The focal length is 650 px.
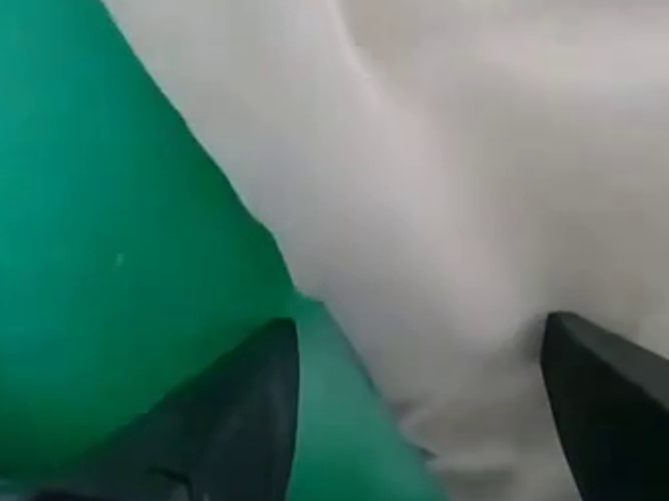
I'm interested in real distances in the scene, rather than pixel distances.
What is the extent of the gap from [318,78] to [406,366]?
5.2 cm

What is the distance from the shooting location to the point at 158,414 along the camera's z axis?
0.072 meters

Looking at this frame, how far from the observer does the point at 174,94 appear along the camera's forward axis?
4.19 inches

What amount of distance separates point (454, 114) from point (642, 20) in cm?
3.5

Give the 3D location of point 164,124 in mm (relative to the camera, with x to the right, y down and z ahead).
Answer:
(-28, -20, 107)

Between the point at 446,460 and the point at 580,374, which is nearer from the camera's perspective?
the point at 580,374

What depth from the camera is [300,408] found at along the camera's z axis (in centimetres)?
12.0

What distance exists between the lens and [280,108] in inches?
4.08

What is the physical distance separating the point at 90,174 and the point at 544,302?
79mm

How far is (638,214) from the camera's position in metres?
0.109

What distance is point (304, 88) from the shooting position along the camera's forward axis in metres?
0.102

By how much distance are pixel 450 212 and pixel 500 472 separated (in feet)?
0.171

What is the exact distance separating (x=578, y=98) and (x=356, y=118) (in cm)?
3.6

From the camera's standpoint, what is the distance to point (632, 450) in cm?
7.6

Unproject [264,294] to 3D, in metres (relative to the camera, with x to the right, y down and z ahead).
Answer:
(-0.012, 0.008, 0.116)

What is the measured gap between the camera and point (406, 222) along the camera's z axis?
0.346 ft

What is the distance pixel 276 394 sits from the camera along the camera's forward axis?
3.35 inches

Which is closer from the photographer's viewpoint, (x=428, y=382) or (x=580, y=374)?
(x=580, y=374)

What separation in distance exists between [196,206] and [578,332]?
6.4cm

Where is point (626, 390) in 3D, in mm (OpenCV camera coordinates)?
(35, 17, 77)
